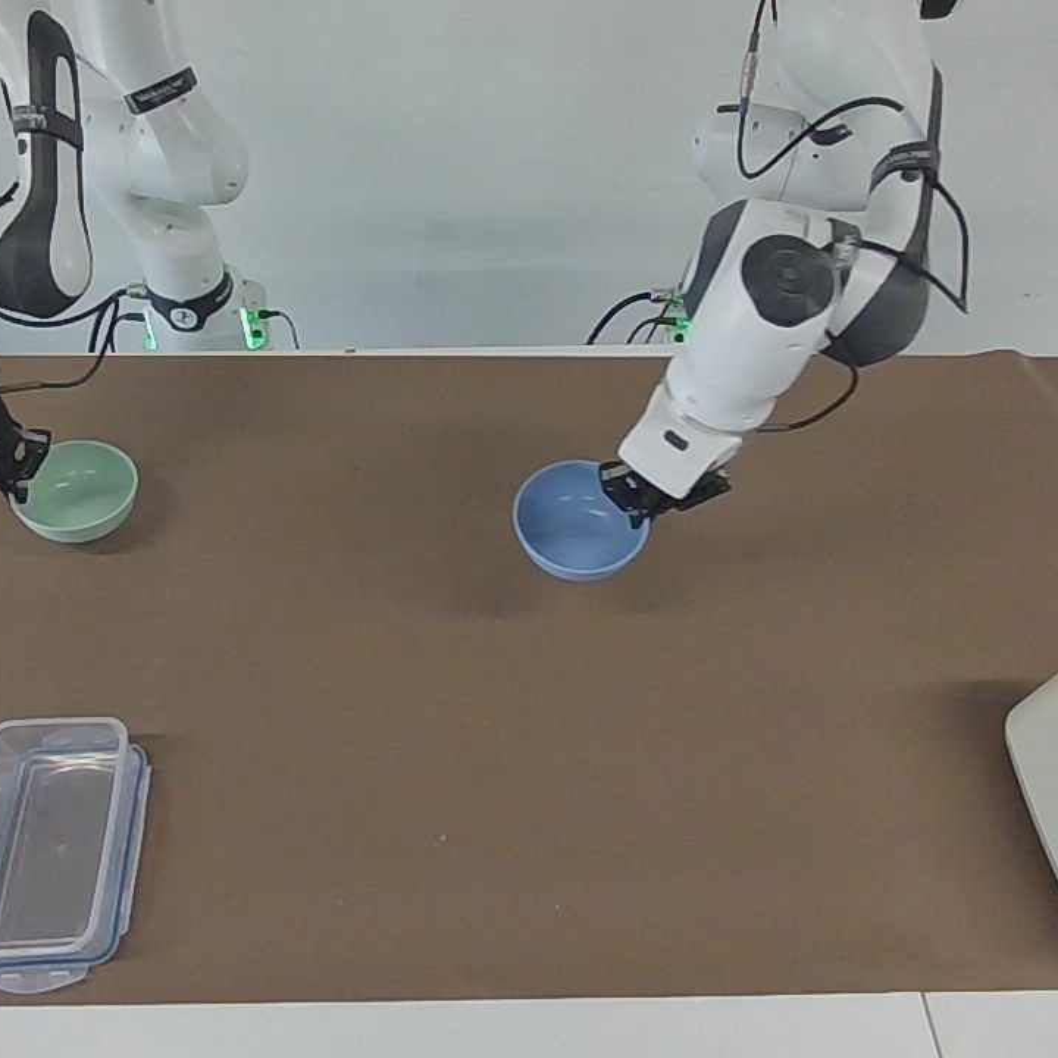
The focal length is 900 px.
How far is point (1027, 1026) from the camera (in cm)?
78.3
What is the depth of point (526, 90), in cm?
158.9
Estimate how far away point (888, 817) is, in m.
0.883
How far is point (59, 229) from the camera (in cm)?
79.5
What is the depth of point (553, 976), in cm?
79.4
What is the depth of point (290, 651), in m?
0.979
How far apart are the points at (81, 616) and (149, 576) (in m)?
0.083
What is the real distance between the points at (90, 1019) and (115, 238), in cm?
92.4
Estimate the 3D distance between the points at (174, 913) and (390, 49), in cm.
136.1
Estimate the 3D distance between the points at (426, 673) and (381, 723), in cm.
7.3
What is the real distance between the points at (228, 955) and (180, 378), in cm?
73.4
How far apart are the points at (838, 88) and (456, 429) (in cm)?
58.4
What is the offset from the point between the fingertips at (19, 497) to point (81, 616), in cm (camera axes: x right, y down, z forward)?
7.7, 13.3, -1.6
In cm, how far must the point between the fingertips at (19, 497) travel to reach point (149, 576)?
16.8
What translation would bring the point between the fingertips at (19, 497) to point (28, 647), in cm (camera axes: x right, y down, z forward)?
3.1, 16.3, -4.2
